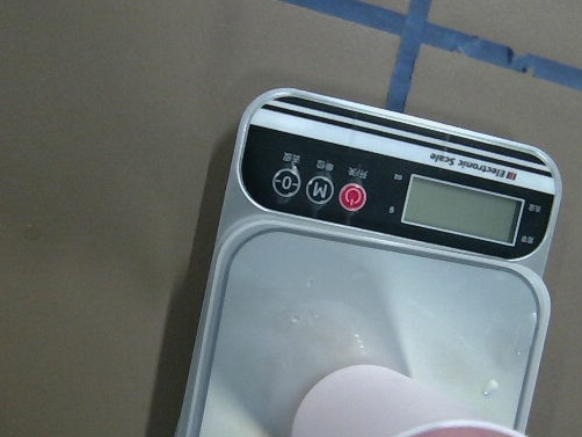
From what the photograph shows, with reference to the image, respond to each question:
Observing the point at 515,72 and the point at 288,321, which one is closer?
the point at 288,321

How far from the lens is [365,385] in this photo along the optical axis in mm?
205

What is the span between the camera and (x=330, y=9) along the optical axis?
0.245m

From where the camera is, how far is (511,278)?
0.231 meters

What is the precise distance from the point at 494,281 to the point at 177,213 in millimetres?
140

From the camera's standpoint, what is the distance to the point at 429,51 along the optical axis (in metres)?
0.253

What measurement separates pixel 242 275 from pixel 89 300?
0.238ft

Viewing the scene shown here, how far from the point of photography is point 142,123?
0.235 m

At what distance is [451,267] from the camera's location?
231 mm

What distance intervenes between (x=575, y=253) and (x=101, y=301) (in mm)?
229

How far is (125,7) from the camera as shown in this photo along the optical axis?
23.1 centimetres

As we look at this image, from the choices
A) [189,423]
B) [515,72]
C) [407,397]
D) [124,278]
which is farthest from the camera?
[515,72]

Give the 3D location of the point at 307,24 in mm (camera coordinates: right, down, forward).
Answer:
(7, -86, 244)

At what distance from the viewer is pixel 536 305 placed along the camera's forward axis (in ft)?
0.766

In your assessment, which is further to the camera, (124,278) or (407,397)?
(124,278)

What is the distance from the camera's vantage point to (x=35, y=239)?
0.230 m

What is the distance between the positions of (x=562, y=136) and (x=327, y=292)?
14.3cm

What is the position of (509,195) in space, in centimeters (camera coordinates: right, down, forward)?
(9.7, -1.0, 24.2)

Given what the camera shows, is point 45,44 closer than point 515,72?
Yes

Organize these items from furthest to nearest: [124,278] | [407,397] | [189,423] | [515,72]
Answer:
[515,72], [124,278], [189,423], [407,397]

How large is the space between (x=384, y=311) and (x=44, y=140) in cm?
16.2

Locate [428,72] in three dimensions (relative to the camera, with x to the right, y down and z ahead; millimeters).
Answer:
(64, -68, 254)
